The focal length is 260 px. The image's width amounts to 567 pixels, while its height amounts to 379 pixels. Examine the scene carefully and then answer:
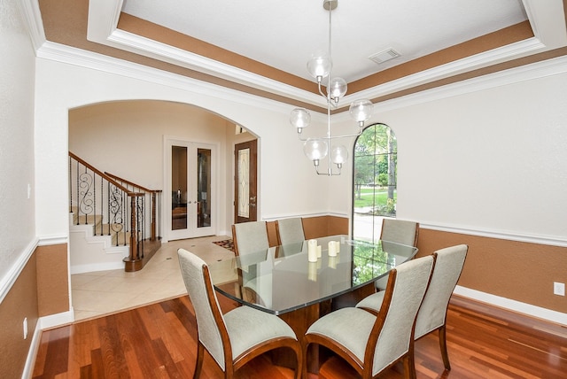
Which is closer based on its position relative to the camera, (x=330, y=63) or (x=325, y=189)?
(x=330, y=63)

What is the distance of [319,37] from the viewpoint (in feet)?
8.77

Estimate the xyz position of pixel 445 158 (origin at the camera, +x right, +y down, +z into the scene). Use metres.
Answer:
(2.09, -0.40, 3.36)

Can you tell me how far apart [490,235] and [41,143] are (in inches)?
186

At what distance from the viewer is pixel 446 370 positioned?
191 cm

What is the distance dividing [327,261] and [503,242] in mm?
2155

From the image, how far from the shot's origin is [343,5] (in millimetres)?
2197

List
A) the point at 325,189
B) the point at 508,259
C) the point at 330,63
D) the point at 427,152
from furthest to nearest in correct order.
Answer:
the point at 325,189, the point at 427,152, the point at 508,259, the point at 330,63

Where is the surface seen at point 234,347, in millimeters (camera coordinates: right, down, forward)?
(-280, 900, 1479)

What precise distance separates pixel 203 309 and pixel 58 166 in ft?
7.01

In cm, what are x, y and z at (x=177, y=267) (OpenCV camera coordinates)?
(-170, 126, 418)

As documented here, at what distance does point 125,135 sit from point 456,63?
18.7 ft

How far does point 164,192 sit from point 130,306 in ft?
11.0

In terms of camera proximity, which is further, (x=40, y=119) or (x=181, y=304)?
(x=181, y=304)

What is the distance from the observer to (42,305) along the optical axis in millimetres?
2398

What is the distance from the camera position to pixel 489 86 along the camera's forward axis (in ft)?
9.84

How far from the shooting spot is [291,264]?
2.26 meters

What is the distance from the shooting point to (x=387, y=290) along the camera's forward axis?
131 cm

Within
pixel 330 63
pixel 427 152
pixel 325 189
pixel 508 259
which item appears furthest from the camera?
pixel 325 189

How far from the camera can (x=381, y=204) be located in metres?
4.12

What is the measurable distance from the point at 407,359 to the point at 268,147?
311 centimetres

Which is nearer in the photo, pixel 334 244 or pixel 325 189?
pixel 334 244

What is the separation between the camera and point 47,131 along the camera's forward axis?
7.86ft
